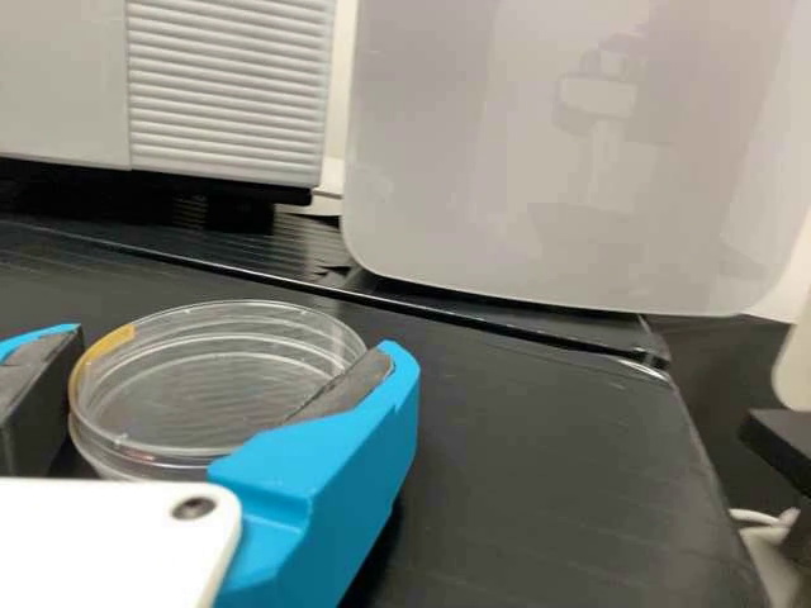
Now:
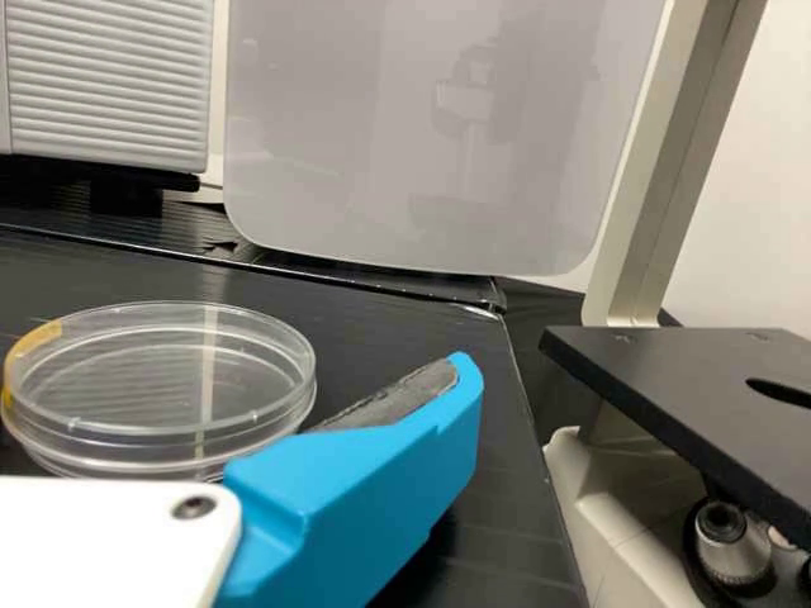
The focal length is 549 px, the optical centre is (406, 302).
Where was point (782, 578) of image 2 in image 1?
out of view
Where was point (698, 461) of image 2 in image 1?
out of view
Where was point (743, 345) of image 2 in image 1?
out of view
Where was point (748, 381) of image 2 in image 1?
out of view
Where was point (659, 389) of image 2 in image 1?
out of view
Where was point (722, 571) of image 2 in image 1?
out of view
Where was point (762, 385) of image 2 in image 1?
out of view
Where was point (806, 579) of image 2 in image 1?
out of view
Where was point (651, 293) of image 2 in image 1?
out of view
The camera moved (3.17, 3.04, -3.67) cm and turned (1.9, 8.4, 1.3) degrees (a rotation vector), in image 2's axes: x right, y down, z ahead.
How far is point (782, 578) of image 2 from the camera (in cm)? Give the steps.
Same point in image 1: out of view, so can't triangulate
Depth by eye ≈ 22.3 cm
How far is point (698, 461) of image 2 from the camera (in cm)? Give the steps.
Same point in image 1: out of view, so can't triangulate
Depth by eye ≈ 20.0 cm
